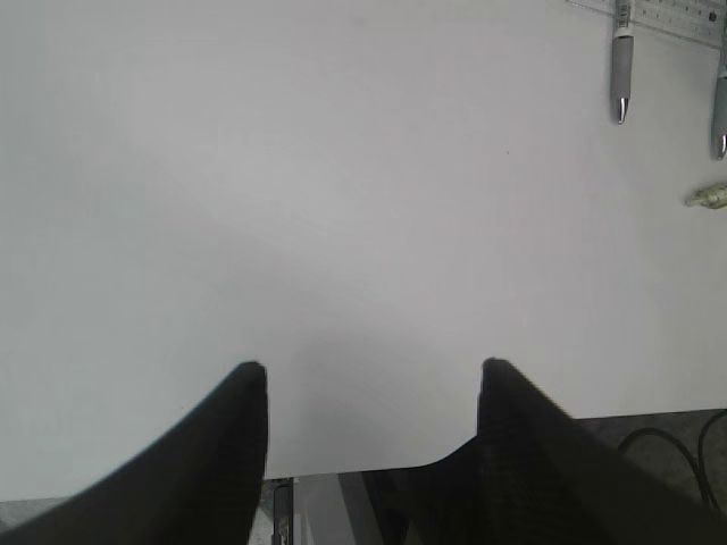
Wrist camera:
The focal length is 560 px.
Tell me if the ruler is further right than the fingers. yes
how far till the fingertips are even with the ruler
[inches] 12.2 inches
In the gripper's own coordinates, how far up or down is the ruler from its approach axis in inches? up 3.2 inches
